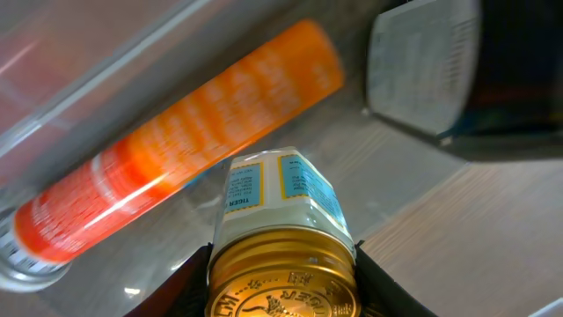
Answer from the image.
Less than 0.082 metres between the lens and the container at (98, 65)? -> No
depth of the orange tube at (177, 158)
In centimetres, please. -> It's about 9.6 centimetres away.
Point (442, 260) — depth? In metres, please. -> It's roughly 0.162 metres from the lens.
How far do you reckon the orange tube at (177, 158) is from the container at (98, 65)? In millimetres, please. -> They're about 57 millimetres apart.
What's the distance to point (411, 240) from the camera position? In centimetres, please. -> I'd estimate 15.5 centimetres.
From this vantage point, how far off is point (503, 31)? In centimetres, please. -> It's 6.1 centimetres away.
